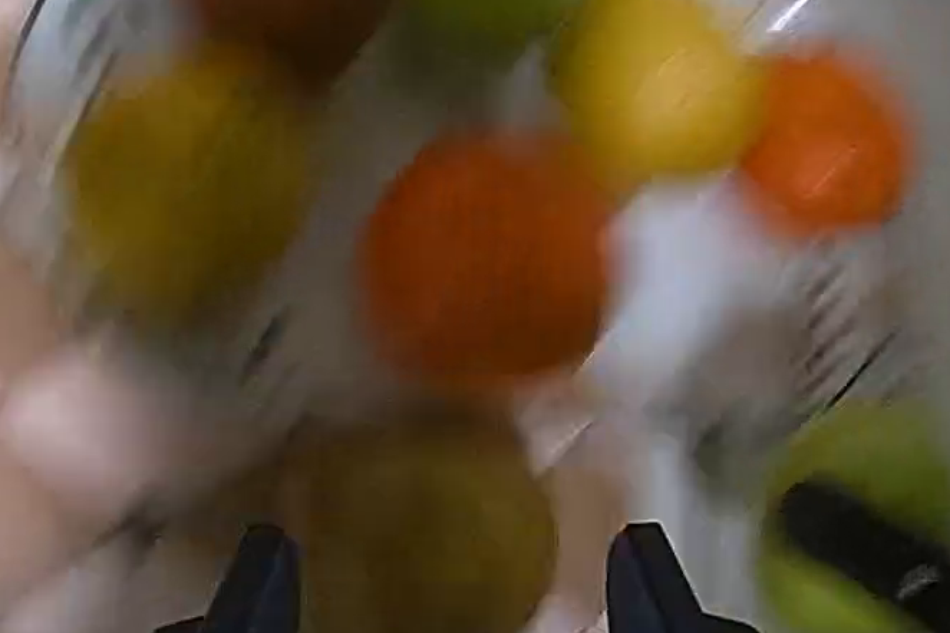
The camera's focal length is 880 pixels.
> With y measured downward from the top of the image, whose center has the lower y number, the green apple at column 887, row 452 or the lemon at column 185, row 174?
The lemon.
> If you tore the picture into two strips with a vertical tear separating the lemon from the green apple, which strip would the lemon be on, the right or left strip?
Left.
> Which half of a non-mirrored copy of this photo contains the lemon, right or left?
Left.
